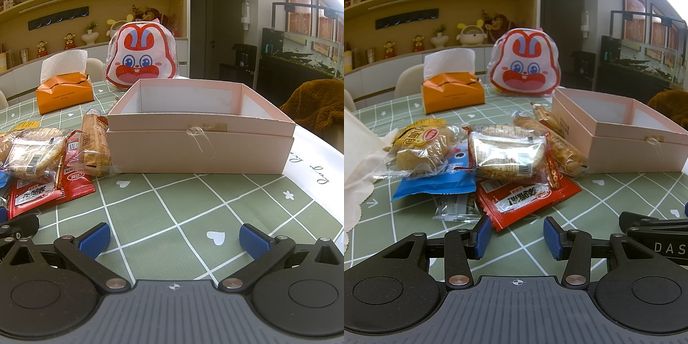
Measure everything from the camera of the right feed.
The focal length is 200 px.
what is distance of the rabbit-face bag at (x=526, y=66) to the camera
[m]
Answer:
0.506 m
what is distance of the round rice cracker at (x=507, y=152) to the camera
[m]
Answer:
0.193 m
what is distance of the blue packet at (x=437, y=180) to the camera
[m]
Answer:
0.183 m
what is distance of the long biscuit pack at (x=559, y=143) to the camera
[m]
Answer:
0.240 m
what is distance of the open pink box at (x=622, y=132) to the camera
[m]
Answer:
0.210 m
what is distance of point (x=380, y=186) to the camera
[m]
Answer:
0.205 m
